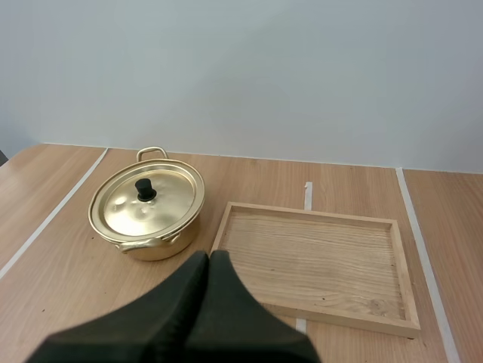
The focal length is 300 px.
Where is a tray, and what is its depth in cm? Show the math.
Position in the image: (316, 265)
Edges: (212, 247), (409, 280)
Apparent size = sqrt((409 - 212)^2 + (280 - 247)^2) = 200 px
Physical size: about 26.1 cm
Distance from the camera = focal length * physical size / apparent size = 300 * 26.1 / 200 = 39.1 cm
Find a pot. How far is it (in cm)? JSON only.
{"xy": [146, 208], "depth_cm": 41.6}
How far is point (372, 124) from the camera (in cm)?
50.3
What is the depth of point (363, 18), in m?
0.396
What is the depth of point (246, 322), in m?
0.063
